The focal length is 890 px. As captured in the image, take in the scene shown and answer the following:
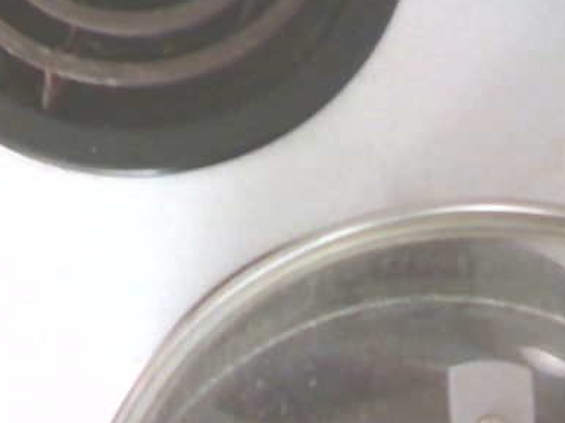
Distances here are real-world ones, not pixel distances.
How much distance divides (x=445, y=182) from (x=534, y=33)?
6.1 cm

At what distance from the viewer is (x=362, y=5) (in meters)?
0.30

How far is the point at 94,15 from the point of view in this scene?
28.7 cm

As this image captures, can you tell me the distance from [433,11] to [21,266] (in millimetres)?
161

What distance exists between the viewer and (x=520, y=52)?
0.999ft

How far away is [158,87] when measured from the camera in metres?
0.29

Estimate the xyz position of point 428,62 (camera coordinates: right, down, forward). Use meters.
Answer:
(0.049, -0.050, 0.302)

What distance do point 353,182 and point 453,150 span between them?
0.04 meters

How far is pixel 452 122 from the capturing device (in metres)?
0.30

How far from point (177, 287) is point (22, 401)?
60mm

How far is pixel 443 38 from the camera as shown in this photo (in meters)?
0.30

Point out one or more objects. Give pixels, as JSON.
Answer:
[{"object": "lid", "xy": [356, 395]}]

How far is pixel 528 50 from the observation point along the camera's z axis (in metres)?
0.30

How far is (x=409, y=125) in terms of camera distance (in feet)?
0.98

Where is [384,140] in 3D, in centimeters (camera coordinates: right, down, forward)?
(3.4, -2.4, 29.7)
